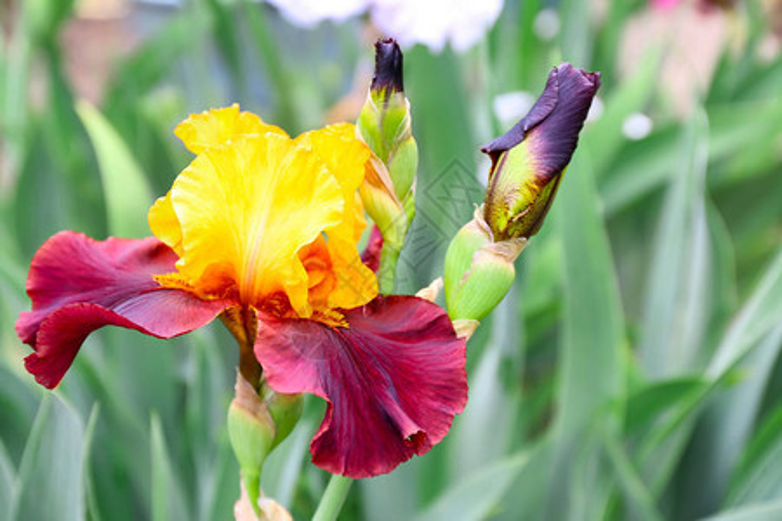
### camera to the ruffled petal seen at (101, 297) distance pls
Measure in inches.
It's 13.1 inches away.

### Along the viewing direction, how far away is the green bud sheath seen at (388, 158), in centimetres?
Somewhere near 32.4 centimetres.

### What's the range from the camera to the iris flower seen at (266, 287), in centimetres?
32.6 centimetres or so.

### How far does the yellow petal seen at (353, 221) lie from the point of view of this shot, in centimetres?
Around 33.1 centimetres.

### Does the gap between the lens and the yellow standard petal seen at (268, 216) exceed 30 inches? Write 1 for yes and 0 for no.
0

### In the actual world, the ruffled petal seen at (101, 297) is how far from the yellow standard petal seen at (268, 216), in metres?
Just about 0.054 metres.

